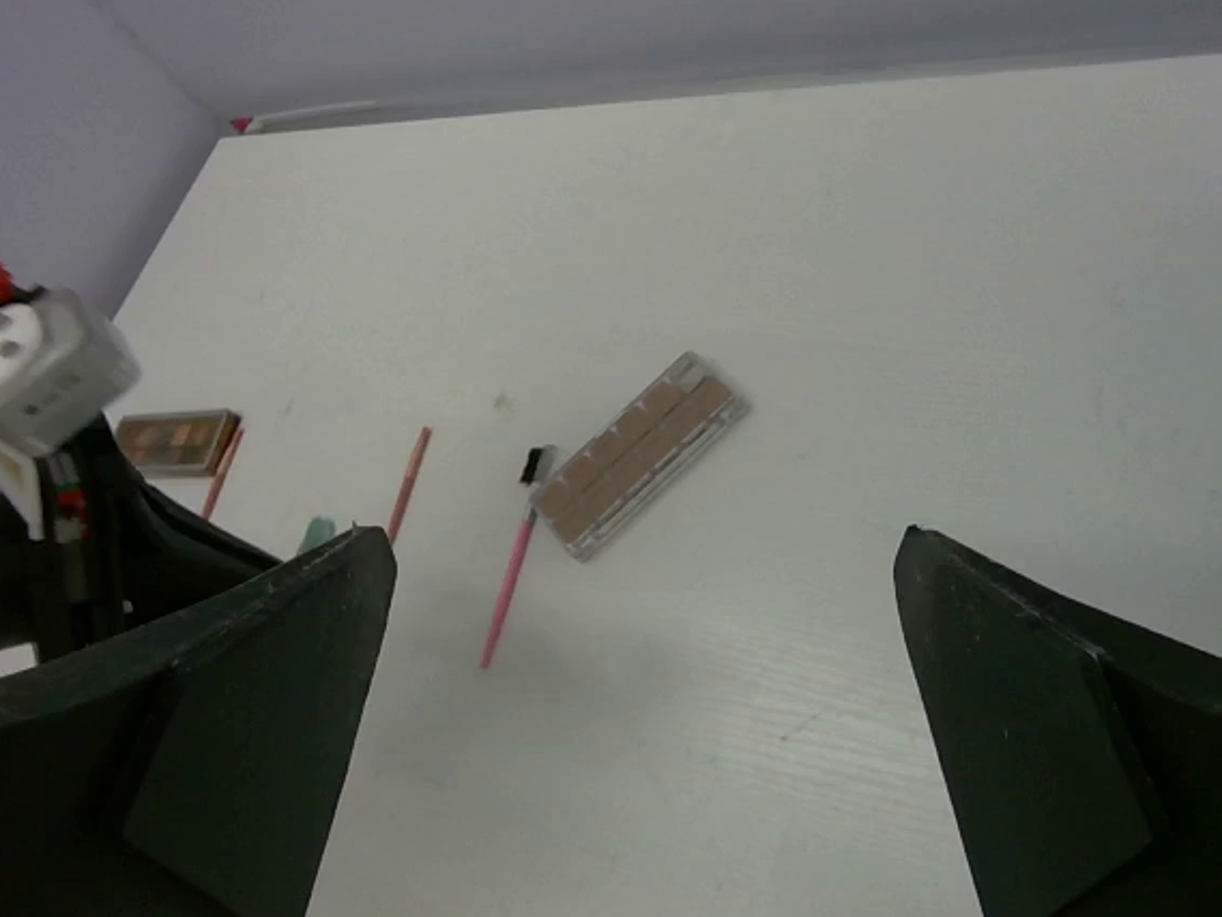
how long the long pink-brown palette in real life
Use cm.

12.7

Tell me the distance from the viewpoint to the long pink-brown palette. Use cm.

47.4

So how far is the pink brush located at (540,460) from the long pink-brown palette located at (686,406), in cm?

9.7

